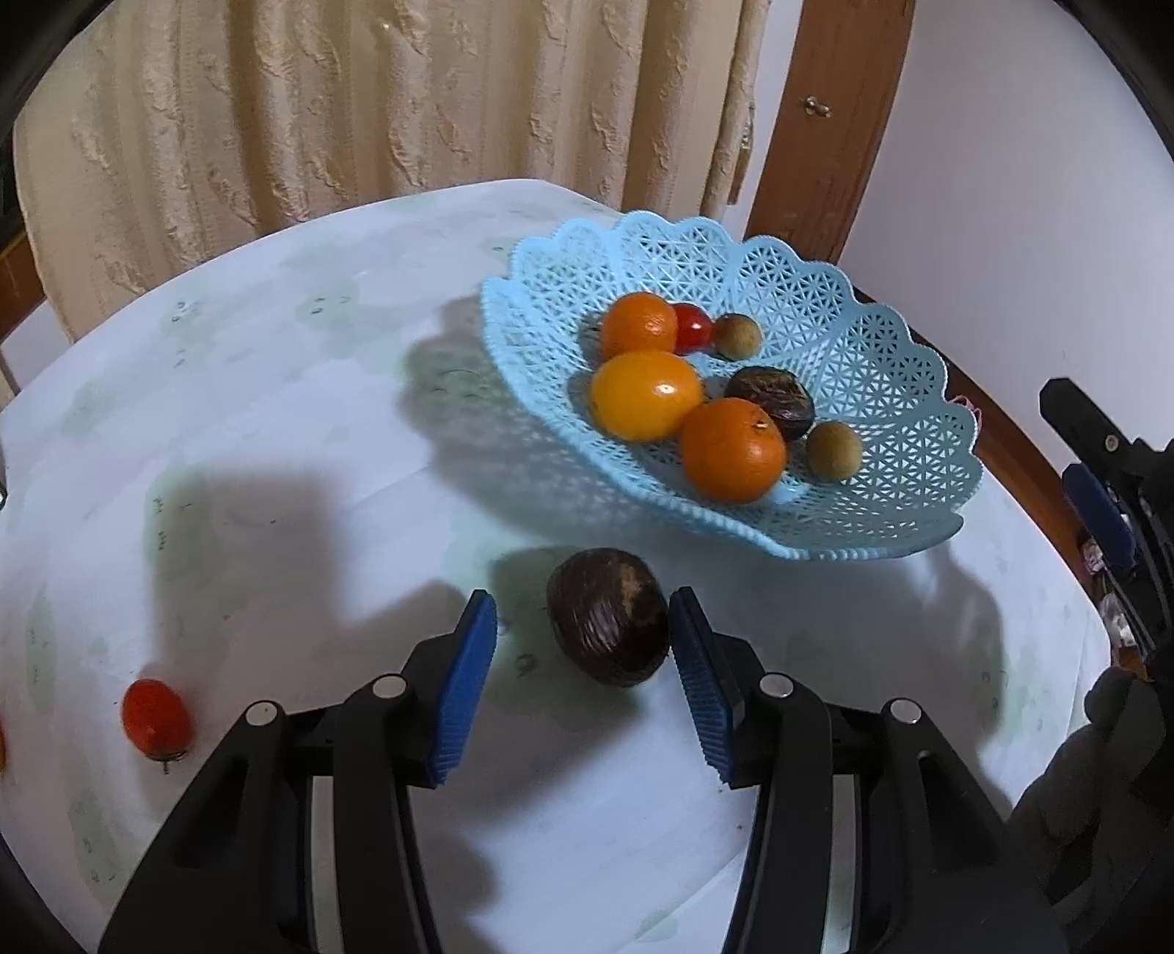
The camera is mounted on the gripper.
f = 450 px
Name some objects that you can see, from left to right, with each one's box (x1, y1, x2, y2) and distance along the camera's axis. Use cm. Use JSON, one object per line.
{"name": "blue plastic basket", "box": [482, 212, 982, 561], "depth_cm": 20.4}
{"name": "dark brown round fruit", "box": [547, 548, 669, 687], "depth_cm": 11.1}
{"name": "orange fruit", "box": [590, 351, 704, 442], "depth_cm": 15.9}
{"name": "orange fruit", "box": [600, 291, 678, 360], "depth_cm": 18.1}
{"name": "red cherry tomato", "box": [672, 302, 713, 354], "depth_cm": 20.8}
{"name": "orange fruit", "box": [679, 398, 787, 503], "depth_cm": 14.8}
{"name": "dark brown round fruit", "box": [724, 366, 815, 442], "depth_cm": 17.5}

